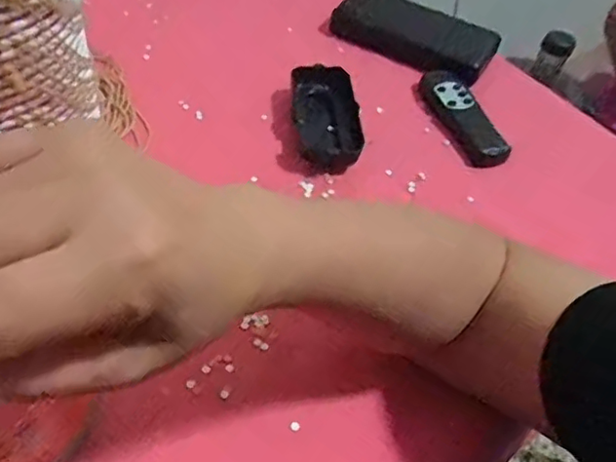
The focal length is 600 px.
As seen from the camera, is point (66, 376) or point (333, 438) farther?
point (333, 438)

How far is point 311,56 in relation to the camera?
58.6cm

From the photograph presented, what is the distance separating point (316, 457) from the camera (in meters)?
0.338

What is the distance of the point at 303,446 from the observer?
1.116ft

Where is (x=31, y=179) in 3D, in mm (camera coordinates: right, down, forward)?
(-71, -13, 149)

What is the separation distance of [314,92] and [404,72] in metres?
0.110

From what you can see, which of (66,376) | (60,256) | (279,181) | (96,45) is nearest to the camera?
(60,256)

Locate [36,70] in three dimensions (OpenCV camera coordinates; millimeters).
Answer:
(-173, -102, 371)

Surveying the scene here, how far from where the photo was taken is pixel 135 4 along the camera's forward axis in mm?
615

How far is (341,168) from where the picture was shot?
1.597 ft

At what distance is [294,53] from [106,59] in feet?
0.584

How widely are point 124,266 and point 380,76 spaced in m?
0.480

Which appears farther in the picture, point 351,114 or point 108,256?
point 351,114

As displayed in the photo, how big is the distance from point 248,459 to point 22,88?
10.55 inches

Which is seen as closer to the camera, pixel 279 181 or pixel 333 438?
pixel 333 438

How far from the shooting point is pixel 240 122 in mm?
524

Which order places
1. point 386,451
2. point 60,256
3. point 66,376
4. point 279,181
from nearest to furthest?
point 60,256, point 66,376, point 386,451, point 279,181

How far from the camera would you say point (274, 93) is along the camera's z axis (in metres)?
0.545

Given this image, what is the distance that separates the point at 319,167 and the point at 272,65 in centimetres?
13.8

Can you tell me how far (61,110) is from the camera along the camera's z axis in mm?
406

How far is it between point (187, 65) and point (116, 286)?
1.483ft

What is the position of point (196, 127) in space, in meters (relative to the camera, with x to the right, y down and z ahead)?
(-0.097, -0.090, 0.515)

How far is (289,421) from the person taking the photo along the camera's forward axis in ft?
1.143
